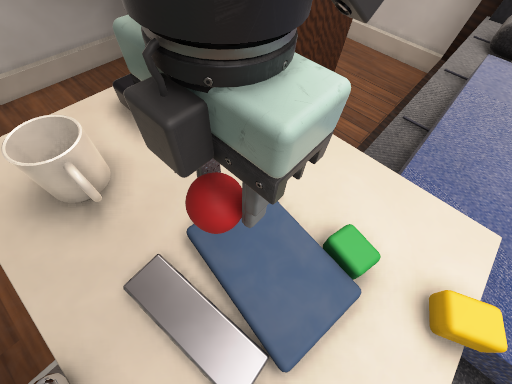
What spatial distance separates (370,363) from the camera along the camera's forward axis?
0.269m

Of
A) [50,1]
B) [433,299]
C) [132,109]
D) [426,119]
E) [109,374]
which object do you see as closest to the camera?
[132,109]

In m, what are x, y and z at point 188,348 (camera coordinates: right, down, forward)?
(-0.071, 0.165, 0.259)

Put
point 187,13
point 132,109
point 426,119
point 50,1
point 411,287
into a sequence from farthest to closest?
point 50,1, point 426,119, point 411,287, point 132,109, point 187,13

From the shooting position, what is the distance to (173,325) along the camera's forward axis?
269mm

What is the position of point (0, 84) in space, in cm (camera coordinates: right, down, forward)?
(-155.5, -65.4, 148.8)

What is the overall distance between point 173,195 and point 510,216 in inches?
29.76

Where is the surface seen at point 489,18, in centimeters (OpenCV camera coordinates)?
(137.9, -102.5, 144.4)

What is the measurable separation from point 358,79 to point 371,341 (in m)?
2.083

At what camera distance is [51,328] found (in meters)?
0.269

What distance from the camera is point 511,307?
1.526 ft

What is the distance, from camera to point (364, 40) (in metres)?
2.216

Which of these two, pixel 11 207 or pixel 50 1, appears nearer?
pixel 11 207

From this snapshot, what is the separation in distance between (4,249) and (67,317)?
0.133 m

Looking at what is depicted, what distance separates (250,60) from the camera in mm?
87

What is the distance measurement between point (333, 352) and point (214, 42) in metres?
0.316

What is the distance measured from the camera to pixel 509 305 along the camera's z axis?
0.467 m

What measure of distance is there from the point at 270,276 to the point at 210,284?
0.076 m

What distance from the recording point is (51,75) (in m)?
1.648

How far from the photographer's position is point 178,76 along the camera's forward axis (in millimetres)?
91

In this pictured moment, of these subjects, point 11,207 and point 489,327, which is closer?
point 489,327

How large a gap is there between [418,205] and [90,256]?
18.82 inches

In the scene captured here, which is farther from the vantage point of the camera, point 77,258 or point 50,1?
point 50,1
